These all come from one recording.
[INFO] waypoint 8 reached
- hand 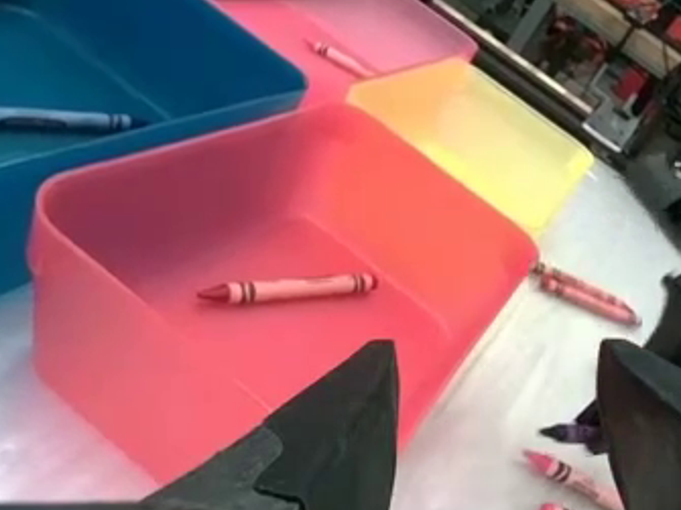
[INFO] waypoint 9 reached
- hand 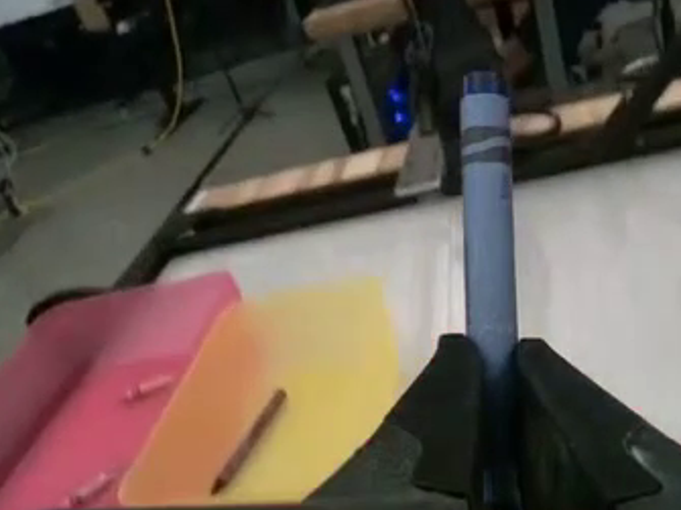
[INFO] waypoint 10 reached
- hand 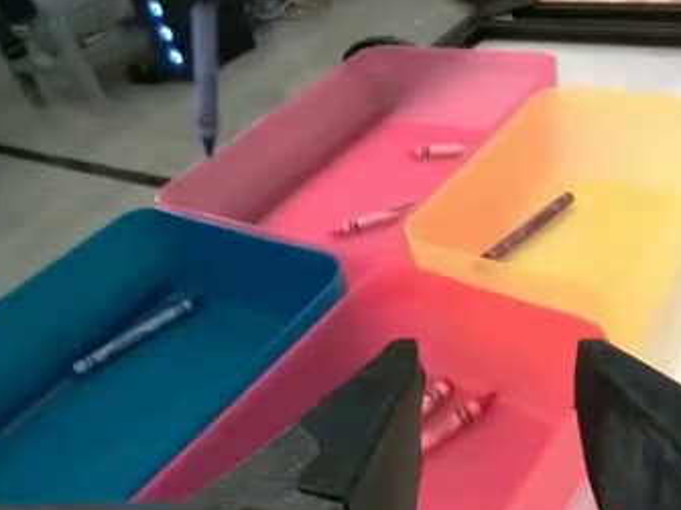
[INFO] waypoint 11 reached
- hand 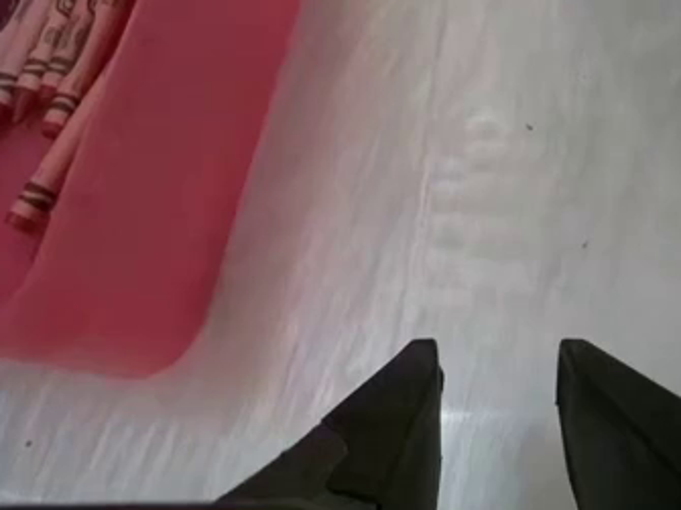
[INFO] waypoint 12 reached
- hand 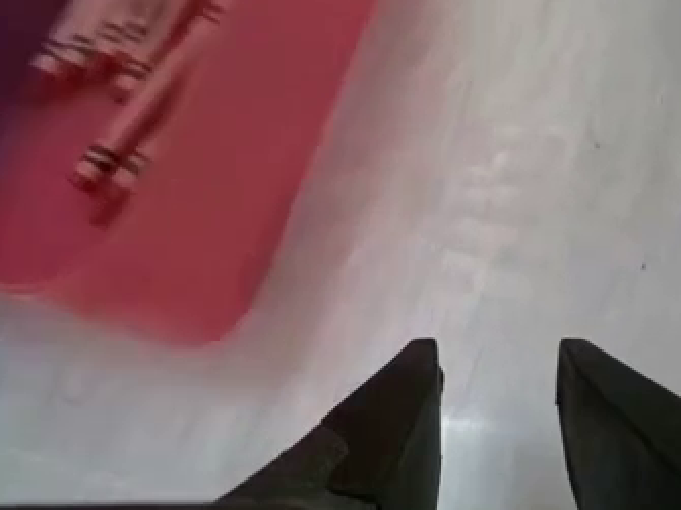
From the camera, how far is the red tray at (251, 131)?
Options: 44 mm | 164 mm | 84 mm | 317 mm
164 mm
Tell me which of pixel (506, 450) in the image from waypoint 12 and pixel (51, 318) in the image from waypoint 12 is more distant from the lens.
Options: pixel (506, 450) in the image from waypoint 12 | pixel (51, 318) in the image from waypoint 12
pixel (51, 318) in the image from waypoint 12
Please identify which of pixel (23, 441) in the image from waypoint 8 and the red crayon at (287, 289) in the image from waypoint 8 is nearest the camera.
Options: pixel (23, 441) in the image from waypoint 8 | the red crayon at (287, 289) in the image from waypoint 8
pixel (23, 441) in the image from waypoint 8
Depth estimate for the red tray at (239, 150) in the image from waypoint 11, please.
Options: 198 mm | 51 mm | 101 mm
198 mm
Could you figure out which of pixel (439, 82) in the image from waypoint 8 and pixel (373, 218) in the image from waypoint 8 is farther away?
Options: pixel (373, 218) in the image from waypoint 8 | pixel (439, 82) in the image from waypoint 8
pixel (439, 82) in the image from waypoint 8
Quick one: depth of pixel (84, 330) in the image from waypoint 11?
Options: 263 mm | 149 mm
149 mm
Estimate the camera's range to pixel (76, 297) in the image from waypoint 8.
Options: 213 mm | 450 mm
213 mm
